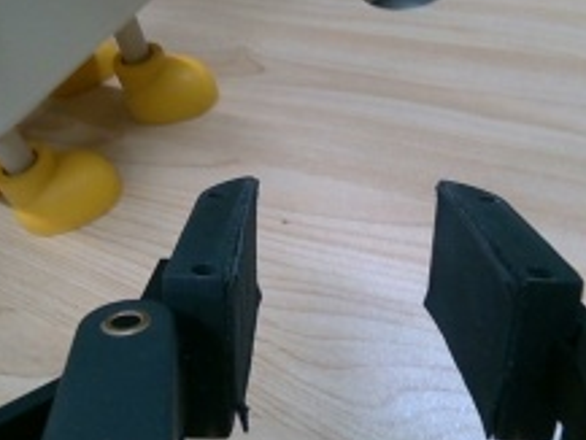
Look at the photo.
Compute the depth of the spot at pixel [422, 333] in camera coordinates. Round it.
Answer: 19 cm
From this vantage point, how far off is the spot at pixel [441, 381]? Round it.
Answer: 18 cm
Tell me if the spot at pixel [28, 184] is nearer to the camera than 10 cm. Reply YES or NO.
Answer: NO
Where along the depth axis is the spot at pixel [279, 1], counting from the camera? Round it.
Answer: 34 cm
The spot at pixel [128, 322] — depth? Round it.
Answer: 7 cm
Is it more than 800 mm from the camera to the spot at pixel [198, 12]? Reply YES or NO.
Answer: NO
